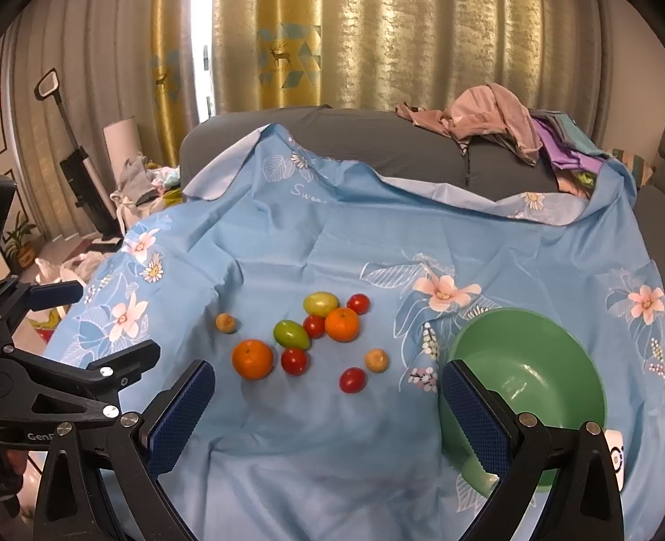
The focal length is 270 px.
Camera distance of the empty green bowl @ 551,333?
1) 4.5 centimetres
2) 14.0 centimetres
3) 24.6 centimetres
4) 7.9 centimetres
=> 3
Along the viewing direction, how far away is the loose fruits @ 313,333?
1) 32.1 centimetres
2) 138.6 centimetres
3) 15.4 centimetres
4) 66.7 centimetres
=> 1
Please tell me the depth of the surface at 190,342 as seen from the camera.
1) 51.4 centimetres
2) 28.4 centimetres
=> 2
Tell me the distance from the camera to the surface at 233,278.
1) 20.2 centimetres
2) 38.4 centimetres
=> 2
Which is nearer in depth, the surface at 125,125 or the surface at 538,359?
1) the surface at 538,359
2) the surface at 125,125
=> 1
The surface at 538,359 and the empty green bowl @ 551,333: distance?
1) 7.2 centimetres
2) 13.7 centimetres
3) 26.1 centimetres
4) 3.8 centimetres
=> 4
Camera-to-surface at 314,47 range?
1) 78.7 centimetres
2) 153.7 centimetres
3) 40.3 centimetres
4) 20.6 centimetres
=> 1
